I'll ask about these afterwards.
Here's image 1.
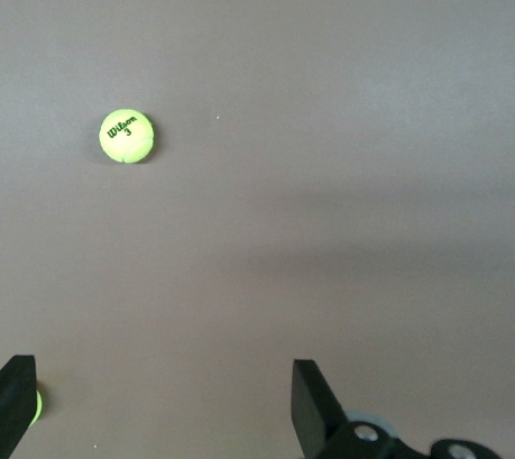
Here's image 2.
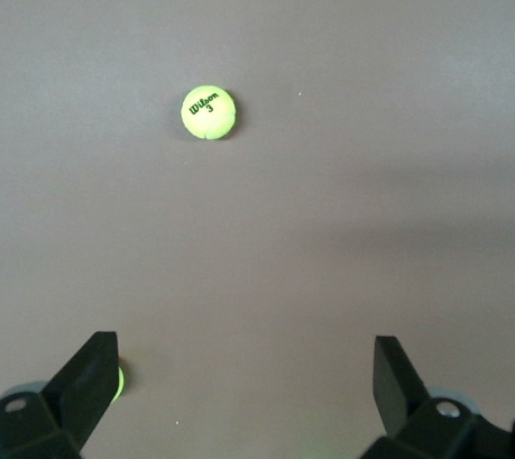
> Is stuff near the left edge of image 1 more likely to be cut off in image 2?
no
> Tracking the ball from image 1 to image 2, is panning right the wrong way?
no
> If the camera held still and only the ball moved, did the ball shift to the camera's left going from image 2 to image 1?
yes
